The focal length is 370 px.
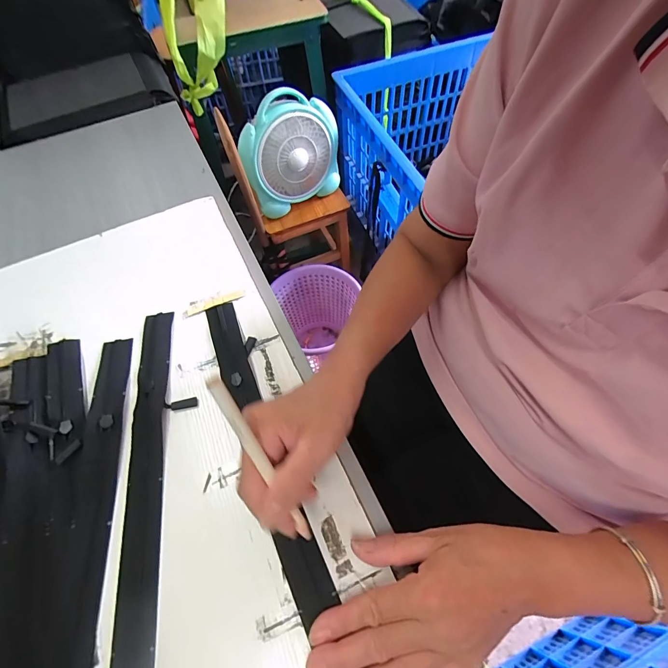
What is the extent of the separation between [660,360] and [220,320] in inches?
14.45

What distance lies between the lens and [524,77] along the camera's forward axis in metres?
0.21

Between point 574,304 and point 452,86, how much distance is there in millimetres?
1088

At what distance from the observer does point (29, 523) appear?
30.3 cm

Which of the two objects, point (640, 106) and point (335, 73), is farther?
point (335, 73)

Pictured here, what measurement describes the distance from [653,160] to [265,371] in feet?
1.04

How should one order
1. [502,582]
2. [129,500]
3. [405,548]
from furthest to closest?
1. [129,500]
2. [405,548]
3. [502,582]

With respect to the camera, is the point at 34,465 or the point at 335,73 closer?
the point at 34,465

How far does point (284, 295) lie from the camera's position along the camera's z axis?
104.5cm

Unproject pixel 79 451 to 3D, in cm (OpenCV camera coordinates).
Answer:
(-22.7, 10.5, 32.8)

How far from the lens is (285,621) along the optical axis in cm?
26.6

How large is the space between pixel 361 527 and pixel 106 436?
0.24 m

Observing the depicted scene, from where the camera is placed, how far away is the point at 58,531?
301 mm

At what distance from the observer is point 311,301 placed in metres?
1.12

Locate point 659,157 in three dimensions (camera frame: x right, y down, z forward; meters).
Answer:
(0.161, -0.088, 0.182)

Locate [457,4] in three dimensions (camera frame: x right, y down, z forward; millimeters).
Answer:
(396, -1055, 1176)

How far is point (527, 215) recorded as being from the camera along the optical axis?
0.779 ft

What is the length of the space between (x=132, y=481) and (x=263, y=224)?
2.319 ft

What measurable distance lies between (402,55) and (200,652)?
1.23m

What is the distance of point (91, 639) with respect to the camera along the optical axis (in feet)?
0.87

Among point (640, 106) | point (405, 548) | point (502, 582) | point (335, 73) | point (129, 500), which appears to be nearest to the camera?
point (640, 106)

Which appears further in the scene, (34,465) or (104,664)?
(34,465)

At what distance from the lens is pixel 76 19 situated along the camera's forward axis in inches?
23.58
